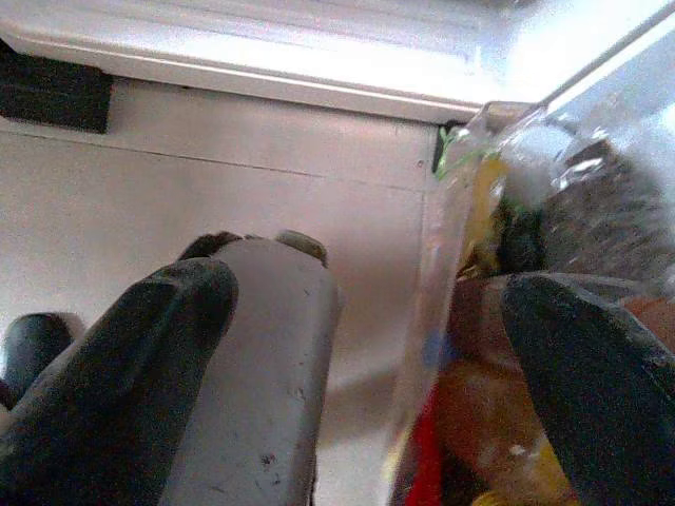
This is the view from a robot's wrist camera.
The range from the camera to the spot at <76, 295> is 21.5 inches.
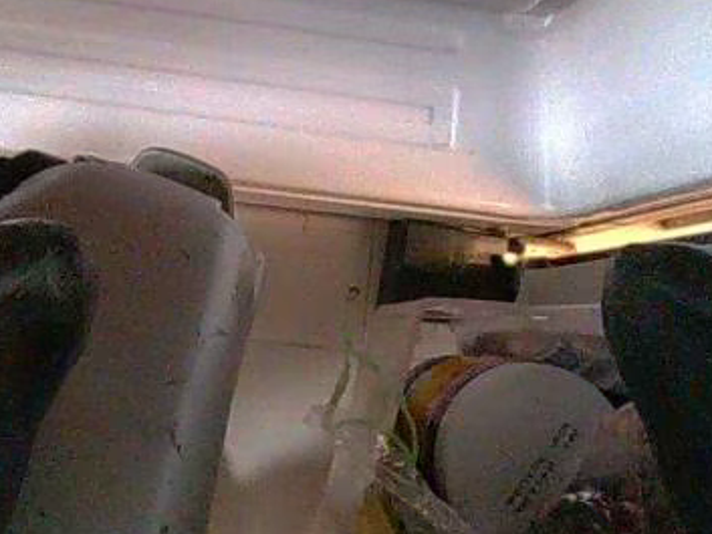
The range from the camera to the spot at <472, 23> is 18.6 inches.
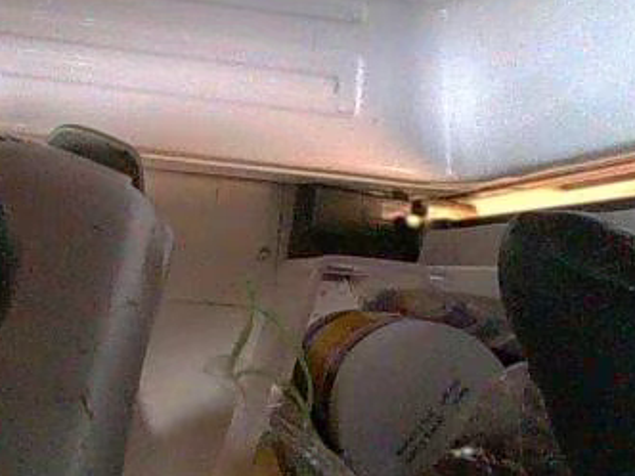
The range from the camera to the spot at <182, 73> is 17.8 inches.
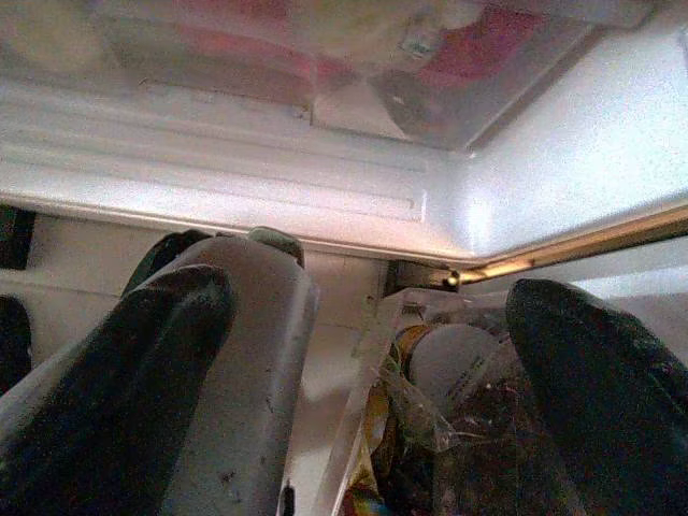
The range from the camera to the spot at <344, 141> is 19.4 inches.
